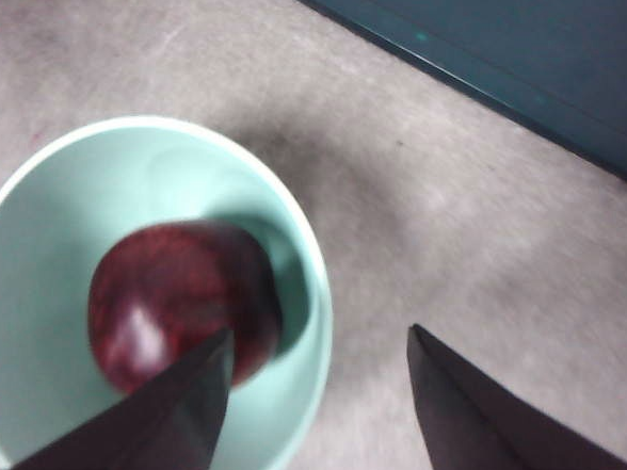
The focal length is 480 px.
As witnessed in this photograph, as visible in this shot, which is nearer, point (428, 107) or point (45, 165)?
point (45, 165)

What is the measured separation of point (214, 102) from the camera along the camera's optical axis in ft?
0.659

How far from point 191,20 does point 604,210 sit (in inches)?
7.04

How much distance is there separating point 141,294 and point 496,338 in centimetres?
12.1

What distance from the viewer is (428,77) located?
18.3 centimetres

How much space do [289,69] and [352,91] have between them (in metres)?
0.028

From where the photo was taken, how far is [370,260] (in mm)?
183

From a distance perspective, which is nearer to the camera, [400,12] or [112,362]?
[112,362]

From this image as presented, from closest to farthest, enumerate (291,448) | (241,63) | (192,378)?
(192,378)
(291,448)
(241,63)

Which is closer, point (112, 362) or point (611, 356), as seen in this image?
point (112, 362)

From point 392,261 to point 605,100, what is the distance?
3.64 inches

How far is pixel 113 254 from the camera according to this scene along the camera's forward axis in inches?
5.73

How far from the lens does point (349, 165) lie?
18.7cm

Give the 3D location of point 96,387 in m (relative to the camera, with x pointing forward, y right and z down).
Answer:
(0.180, -0.080, 0.056)

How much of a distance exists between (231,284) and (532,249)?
0.106m

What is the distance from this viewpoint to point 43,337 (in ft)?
0.576

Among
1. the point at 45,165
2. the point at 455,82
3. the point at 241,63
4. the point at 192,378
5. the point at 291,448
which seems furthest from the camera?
the point at 241,63

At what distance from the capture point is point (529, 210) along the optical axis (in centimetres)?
17.3

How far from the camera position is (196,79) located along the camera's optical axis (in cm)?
20.3

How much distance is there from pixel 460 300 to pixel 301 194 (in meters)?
0.072

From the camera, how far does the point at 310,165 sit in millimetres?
191

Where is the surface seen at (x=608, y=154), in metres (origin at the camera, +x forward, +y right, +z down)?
(0.163, 0.100, -0.028)

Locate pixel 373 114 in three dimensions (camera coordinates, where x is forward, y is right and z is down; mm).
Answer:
(187, 24, -47)
